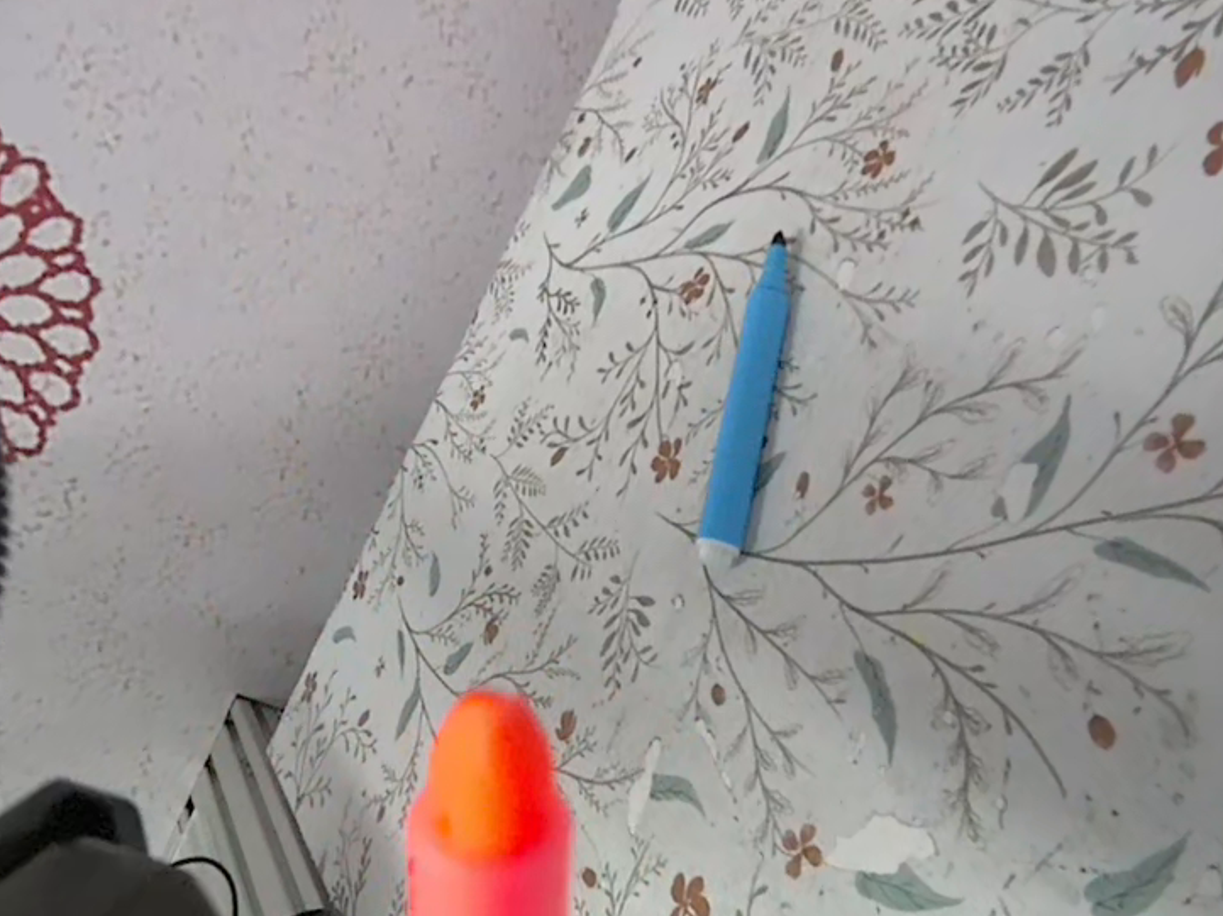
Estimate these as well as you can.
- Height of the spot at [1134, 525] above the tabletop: 0.0 inches
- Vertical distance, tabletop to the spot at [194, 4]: 7.5 inches
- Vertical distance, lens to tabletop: 10.2 inches
